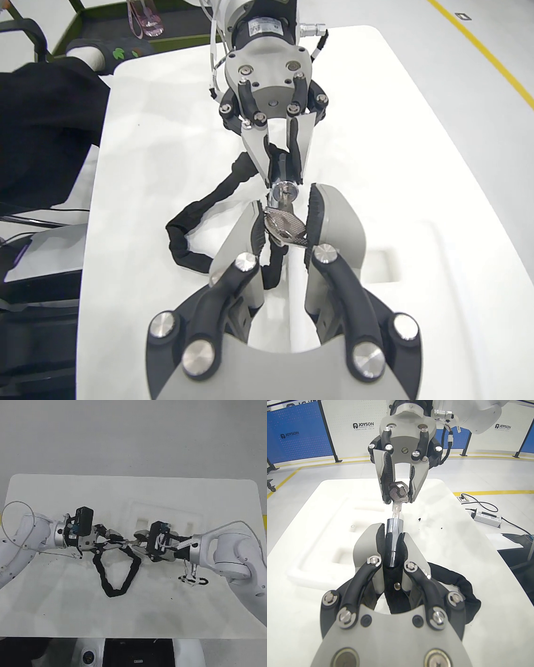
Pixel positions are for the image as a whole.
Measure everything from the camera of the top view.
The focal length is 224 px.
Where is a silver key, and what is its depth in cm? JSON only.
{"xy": [284, 229], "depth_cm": 13.6}
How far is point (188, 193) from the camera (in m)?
0.337
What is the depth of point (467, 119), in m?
1.303
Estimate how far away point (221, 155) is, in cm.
36.3
